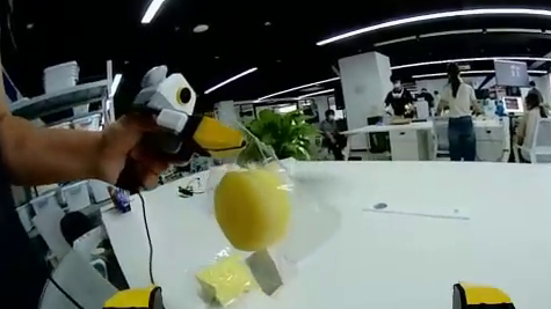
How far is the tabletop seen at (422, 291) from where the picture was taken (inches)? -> 12.4
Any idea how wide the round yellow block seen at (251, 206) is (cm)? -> 6.5
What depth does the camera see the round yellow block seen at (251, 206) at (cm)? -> 18.5
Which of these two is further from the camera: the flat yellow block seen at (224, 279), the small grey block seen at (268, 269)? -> flat yellow block
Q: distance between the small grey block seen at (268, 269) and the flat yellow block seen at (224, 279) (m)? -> 0.213
